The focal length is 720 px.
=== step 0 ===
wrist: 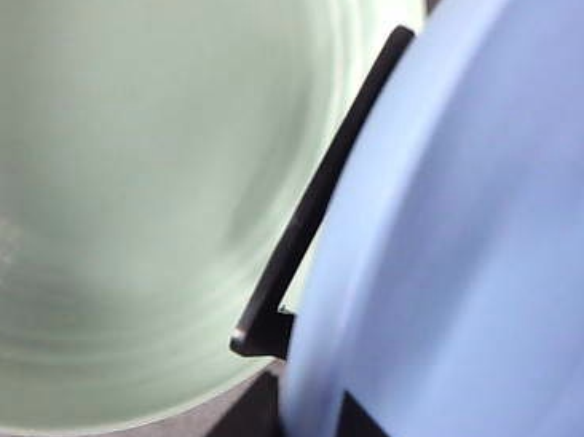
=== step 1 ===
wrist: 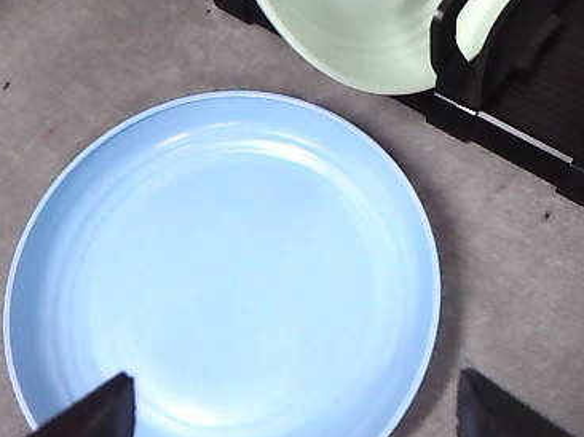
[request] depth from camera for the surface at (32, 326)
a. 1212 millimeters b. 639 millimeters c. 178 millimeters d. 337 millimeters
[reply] d. 337 millimeters
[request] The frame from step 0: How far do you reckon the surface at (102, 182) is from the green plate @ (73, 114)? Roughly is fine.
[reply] 23 millimeters
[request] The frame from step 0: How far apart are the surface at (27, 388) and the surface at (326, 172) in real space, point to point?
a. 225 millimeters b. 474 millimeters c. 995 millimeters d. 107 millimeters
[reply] d. 107 millimeters
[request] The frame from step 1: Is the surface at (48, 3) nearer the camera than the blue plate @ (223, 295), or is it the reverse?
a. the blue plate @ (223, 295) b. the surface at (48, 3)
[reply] a. the blue plate @ (223, 295)
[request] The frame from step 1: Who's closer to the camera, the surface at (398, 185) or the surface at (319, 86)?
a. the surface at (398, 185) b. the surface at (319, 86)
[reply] a. the surface at (398, 185)
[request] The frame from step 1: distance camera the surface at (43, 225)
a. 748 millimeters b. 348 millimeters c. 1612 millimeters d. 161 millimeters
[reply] b. 348 millimeters
